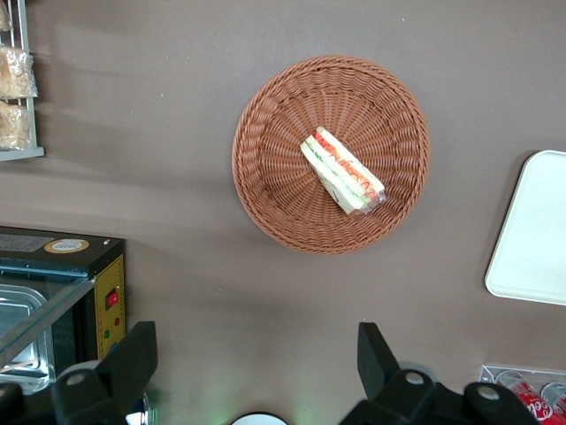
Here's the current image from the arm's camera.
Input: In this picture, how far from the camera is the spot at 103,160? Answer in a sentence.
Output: In camera coordinates, the spot at 103,160 has a depth of 22.0 in.
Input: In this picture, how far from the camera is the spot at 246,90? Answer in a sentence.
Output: In camera coordinates, the spot at 246,90 has a depth of 20.8 in.
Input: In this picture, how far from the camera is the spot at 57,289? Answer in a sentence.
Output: In camera coordinates, the spot at 57,289 has a depth of 19.1 in.
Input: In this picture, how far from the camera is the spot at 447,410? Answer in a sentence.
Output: In camera coordinates, the spot at 447,410 has a depth of 3.8 in.
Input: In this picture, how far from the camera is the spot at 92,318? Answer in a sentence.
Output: In camera coordinates, the spot at 92,318 has a depth of 19.8 in.
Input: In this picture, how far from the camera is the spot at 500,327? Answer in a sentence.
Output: In camera coordinates, the spot at 500,327 has a depth of 25.5 in.
